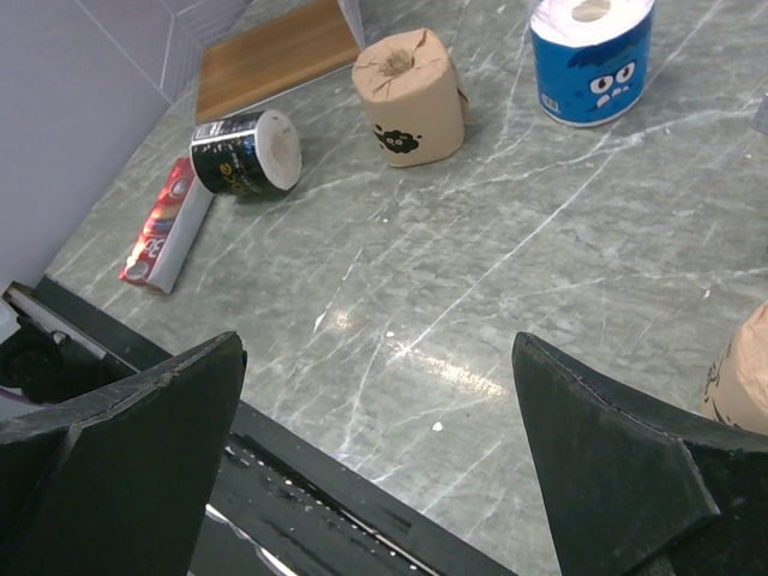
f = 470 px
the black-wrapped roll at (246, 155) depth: 55.3 cm
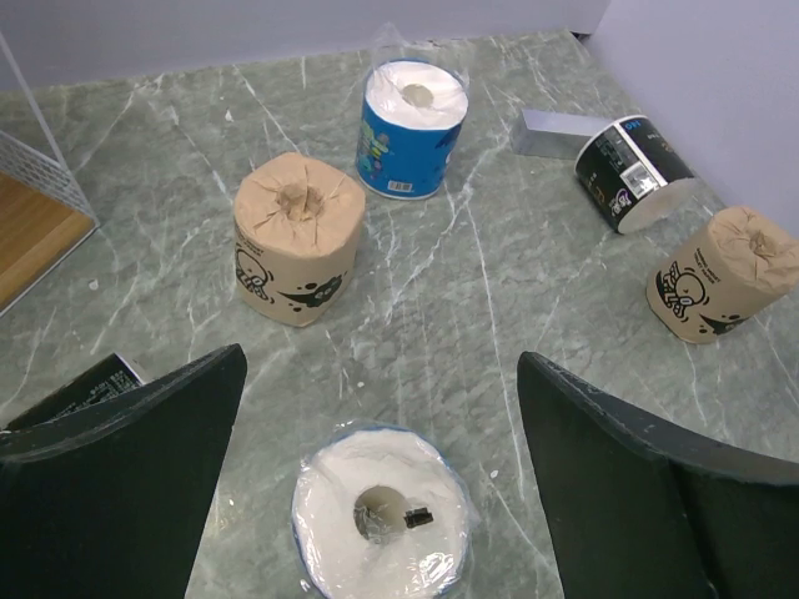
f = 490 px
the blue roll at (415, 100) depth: 49.7 cm
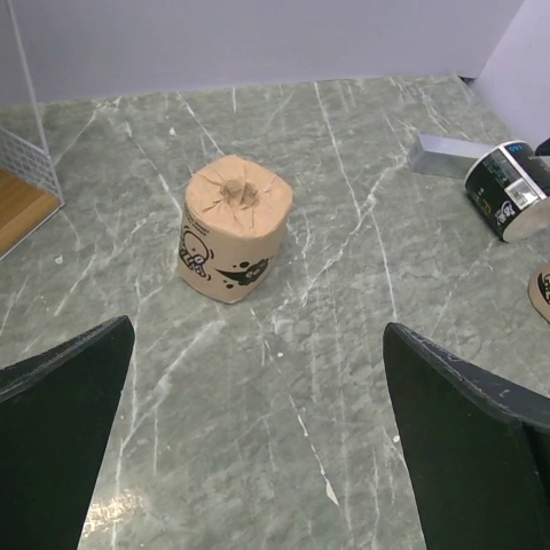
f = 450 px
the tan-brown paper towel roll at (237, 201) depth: 43.6 cm
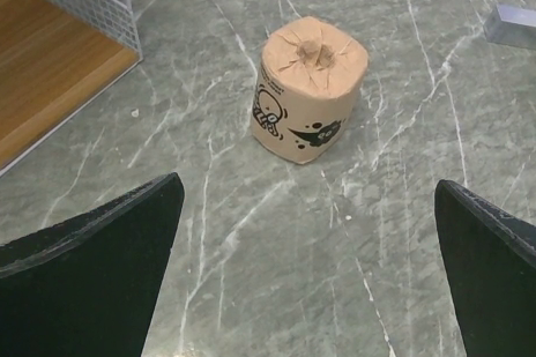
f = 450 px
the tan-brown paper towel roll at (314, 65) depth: 44.1 cm
